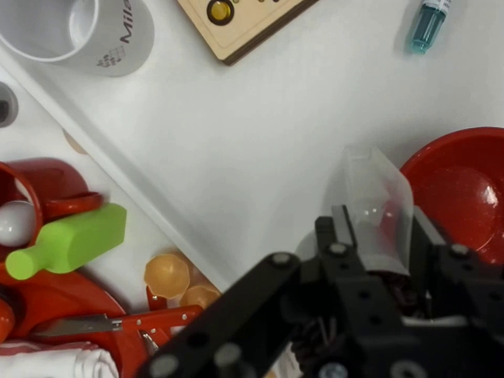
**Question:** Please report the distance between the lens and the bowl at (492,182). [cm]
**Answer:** 35.6 cm

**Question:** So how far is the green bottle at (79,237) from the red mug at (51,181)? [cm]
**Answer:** 6.5 cm

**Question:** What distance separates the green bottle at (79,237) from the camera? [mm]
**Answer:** 321 mm

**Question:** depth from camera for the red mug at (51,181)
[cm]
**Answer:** 34.4 cm

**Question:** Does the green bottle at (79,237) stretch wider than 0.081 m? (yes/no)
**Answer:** No

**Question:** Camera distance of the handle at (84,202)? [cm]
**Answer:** 34.1 cm

